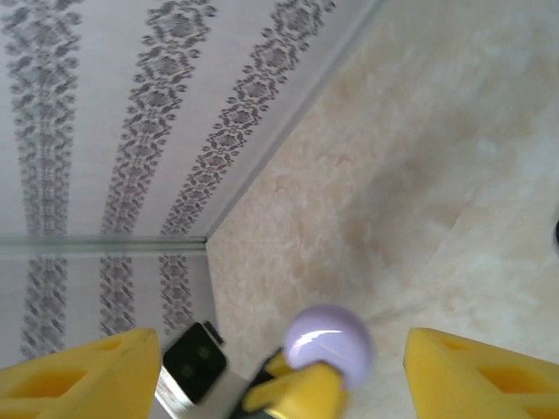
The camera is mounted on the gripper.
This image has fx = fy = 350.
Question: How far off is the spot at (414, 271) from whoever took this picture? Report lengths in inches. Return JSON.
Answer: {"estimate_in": 14.0}

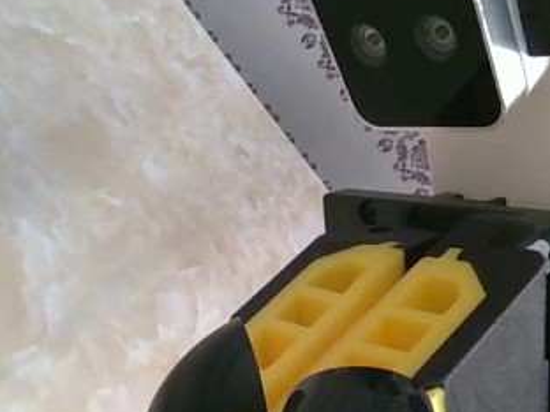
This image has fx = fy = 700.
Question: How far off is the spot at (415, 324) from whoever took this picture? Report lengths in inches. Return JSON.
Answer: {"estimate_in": 4.7}

